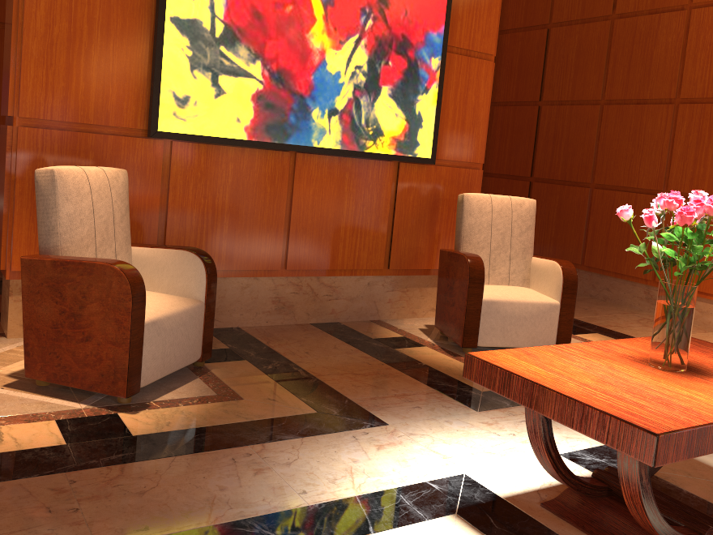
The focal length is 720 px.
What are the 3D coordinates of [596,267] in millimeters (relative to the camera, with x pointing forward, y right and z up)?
(6844, 2297, -3)

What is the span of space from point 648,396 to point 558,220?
17.7 feet

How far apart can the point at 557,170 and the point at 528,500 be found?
5.22 meters

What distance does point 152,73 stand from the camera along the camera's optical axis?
3.92 m

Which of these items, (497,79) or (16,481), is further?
(497,79)

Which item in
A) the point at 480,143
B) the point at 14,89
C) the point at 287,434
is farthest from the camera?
the point at 480,143

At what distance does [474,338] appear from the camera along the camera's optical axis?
173 inches

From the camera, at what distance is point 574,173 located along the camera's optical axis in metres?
7.05

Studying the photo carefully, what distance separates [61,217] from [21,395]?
77 cm

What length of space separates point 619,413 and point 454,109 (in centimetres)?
355

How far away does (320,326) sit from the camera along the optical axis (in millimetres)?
4780

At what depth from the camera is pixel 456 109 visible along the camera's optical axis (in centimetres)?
510

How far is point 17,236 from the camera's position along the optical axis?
3.76 meters

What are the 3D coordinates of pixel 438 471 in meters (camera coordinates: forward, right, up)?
(2.72, 0.31, -0.76)

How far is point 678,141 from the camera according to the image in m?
6.08

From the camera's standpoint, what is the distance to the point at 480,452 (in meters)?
2.93

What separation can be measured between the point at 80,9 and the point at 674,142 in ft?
15.9

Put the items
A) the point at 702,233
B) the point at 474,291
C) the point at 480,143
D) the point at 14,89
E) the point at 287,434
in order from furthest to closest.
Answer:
1. the point at 480,143
2. the point at 474,291
3. the point at 14,89
4. the point at 287,434
5. the point at 702,233

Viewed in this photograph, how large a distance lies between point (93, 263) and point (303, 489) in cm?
130

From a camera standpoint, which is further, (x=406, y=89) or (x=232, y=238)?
(x=406, y=89)

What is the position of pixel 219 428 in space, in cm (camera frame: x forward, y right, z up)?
(293, -55, -64)

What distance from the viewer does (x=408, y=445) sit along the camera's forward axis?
294cm

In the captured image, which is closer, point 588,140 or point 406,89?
point 406,89
